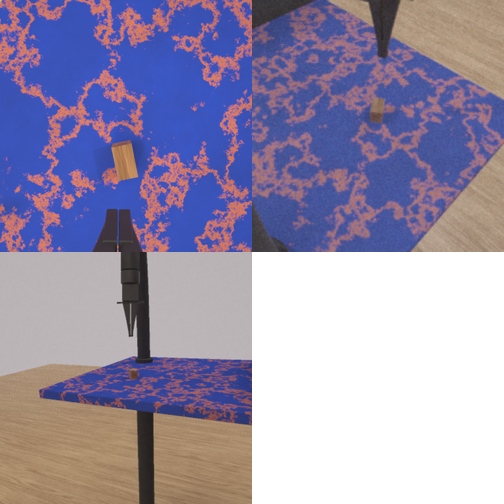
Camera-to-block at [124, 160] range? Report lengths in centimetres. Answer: Measured from the camera, the block at [124, 160] is 27.7 cm away.
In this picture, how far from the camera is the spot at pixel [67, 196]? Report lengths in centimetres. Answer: From the lens, the spot at pixel [67, 196] is about 31.3 cm away.
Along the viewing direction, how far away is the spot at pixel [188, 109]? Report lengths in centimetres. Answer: From the lens, the spot at pixel [188, 109] is about 30.4 cm away.
